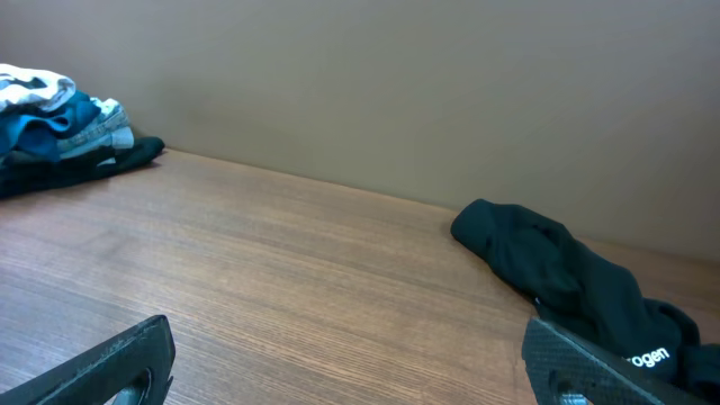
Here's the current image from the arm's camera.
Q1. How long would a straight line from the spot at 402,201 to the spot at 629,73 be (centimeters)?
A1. Roughly 36.2cm.

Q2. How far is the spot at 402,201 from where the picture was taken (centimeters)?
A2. Roughly 62.3cm.

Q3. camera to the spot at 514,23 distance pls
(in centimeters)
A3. Roughly 48.8cm.

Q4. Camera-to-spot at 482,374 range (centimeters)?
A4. Roughly 32.0cm.

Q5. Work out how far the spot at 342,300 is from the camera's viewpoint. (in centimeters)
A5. Roughly 38.5cm.

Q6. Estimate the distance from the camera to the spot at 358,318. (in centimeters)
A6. Roughly 36.6cm.

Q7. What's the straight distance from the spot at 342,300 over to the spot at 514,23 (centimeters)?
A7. Roughly 42.7cm.

